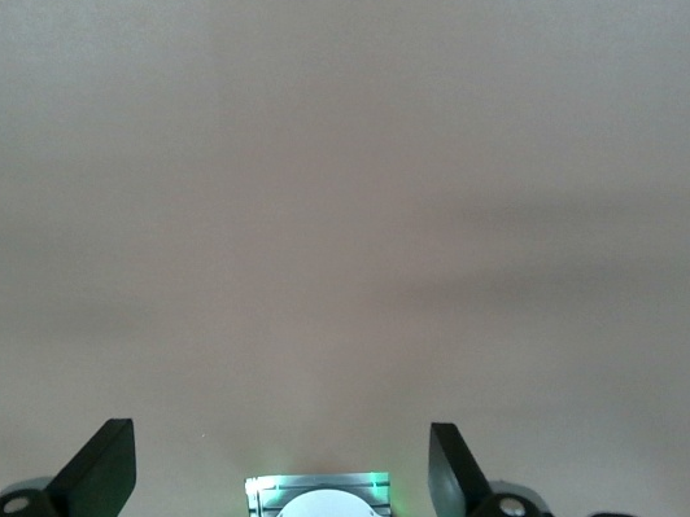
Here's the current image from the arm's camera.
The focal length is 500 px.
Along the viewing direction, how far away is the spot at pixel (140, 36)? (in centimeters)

48 centimeters.

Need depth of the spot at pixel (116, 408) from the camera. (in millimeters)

616 millimeters.

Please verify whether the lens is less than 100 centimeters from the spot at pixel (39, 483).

Yes.

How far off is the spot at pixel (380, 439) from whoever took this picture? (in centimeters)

65 centimeters.

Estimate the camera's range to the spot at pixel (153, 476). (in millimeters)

651 millimeters.

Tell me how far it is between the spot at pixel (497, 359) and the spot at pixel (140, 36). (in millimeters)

537 millimeters.

